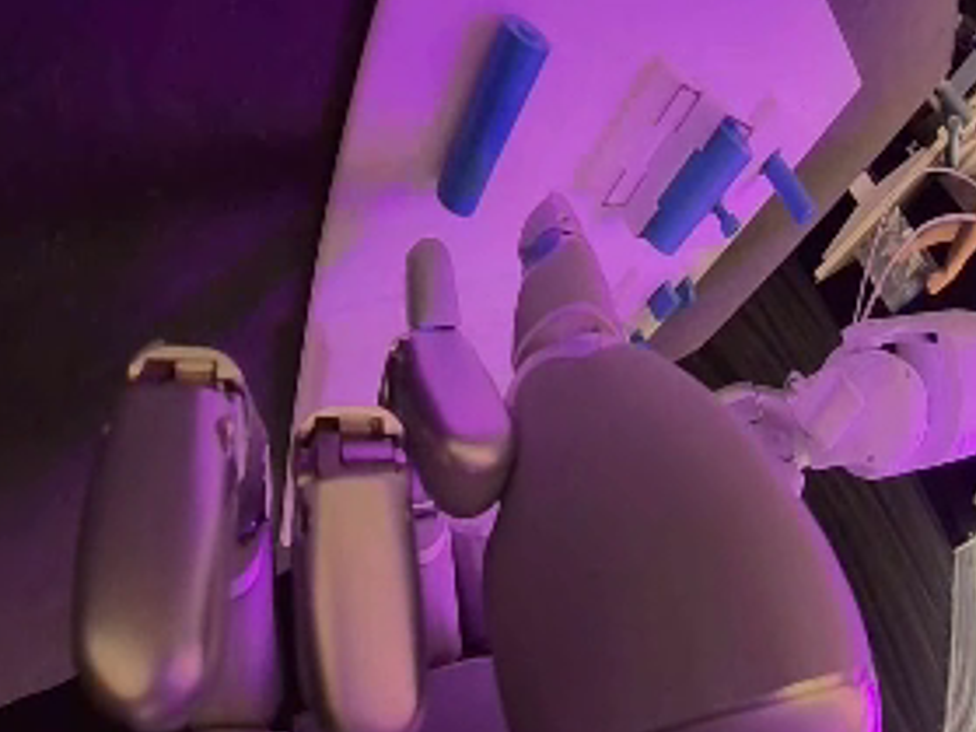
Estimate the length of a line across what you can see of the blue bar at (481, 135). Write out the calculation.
True size ≈ 5.0 cm
Edges: (449, 212), (528, 25)
Size in the image = √((528 − 449)² + (212 − 25)²) = 203 px
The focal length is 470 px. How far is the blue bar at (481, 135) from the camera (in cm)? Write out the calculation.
Distance = focal length × true size / size in the image = 470 × 5.0 / 203 = 11.6 cm
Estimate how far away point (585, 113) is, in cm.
16.3
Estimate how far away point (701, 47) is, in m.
0.168
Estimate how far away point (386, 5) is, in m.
0.092
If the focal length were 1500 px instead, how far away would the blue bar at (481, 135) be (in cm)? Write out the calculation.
Distance = focal length × true size / size in the image = 1500 × 5.0 / 203 = 36.9 cm
